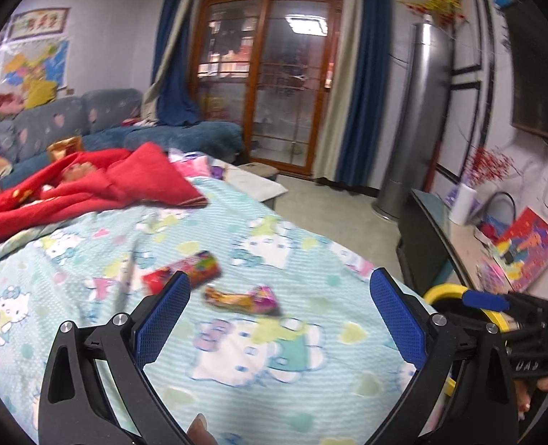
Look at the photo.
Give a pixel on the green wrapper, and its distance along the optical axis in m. I don't see a green wrapper.
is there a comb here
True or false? False
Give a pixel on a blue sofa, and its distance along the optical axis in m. (98,118), 1.72 m
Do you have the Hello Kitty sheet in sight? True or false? True
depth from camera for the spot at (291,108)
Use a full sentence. Along the camera's viewing axis, the spot at (291,108) is 2.18 m out.
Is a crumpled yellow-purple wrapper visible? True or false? True
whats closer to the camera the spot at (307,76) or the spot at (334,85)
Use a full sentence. The nearer to the camera, of the spot at (307,76) and the spot at (334,85), is the spot at (334,85).
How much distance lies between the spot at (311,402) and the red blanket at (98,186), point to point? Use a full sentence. The distance separating the spot at (311,402) and the red blanket at (98,186) is roughly 0.48 m.
